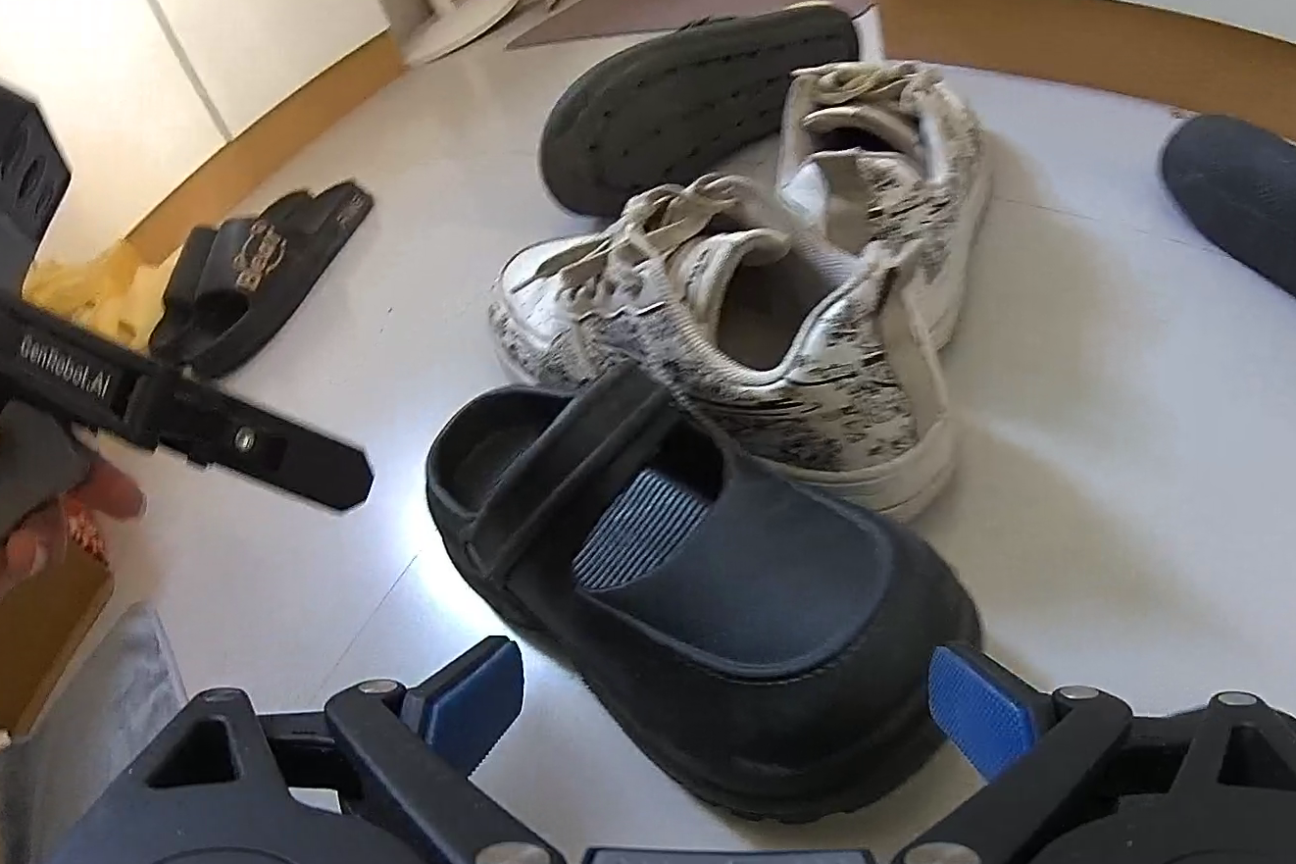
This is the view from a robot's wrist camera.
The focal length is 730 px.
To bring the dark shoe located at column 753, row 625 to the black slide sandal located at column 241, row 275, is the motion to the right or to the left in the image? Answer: left
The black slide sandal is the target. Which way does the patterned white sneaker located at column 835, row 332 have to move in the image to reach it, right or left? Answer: left
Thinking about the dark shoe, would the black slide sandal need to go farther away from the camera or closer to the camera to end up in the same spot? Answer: closer
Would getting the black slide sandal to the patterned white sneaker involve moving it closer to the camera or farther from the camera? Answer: closer
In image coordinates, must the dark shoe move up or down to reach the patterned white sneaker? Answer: up
